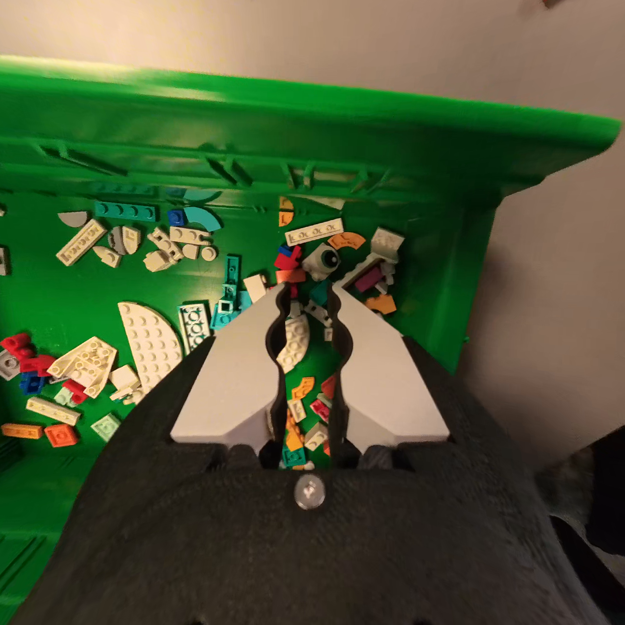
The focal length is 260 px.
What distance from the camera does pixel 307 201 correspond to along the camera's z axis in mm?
132

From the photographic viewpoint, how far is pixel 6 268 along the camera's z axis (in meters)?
0.154

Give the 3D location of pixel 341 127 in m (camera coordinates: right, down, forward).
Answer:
(0.006, -0.039, 0.056)

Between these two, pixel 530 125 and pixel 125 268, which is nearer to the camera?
pixel 530 125

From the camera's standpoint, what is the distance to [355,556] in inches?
1.67

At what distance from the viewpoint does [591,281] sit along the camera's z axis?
16.5cm

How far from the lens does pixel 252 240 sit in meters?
0.153

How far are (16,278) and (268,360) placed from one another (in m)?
0.182

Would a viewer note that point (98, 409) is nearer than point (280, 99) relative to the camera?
No

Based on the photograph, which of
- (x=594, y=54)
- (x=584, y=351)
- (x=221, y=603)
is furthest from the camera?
(x=584, y=351)

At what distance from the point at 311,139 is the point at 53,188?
0.146 metres

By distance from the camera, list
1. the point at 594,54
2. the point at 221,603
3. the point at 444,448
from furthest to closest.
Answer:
the point at 594,54 → the point at 444,448 → the point at 221,603

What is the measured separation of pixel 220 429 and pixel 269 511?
24mm

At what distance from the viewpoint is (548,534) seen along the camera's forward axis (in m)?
0.048

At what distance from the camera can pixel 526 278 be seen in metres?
0.164

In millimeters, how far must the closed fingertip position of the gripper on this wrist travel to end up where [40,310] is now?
169

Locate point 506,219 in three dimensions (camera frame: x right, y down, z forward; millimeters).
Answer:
(114, -55, 154)

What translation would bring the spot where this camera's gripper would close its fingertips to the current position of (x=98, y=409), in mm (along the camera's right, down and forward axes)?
(-149, 83, 31)

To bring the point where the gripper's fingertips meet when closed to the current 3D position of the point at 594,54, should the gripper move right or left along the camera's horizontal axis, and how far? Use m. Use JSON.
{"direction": "right", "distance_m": 0.142}

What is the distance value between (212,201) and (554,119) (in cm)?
13.6

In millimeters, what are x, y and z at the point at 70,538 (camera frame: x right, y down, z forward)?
(-43, 40, 47)

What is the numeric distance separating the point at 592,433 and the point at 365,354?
9.27 inches

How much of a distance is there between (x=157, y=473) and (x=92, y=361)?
0.153m

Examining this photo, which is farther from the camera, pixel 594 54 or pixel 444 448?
pixel 594 54

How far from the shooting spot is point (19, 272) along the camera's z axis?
0.512ft

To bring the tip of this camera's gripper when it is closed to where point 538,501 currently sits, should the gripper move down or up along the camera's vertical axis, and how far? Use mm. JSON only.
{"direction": "down", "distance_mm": 53}

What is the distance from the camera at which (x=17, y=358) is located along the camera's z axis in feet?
0.543
